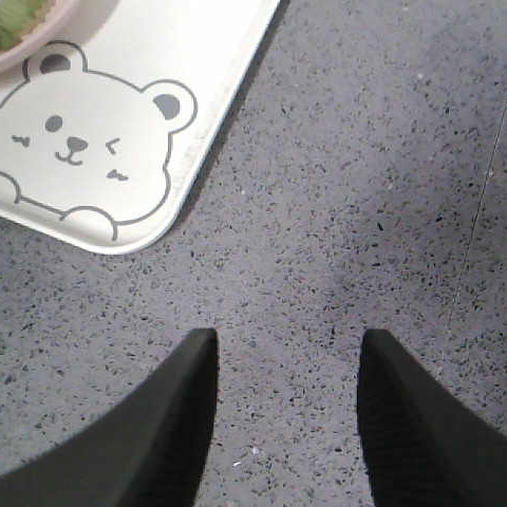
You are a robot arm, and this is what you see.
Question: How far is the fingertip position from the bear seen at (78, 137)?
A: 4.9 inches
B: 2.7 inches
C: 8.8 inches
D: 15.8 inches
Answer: C

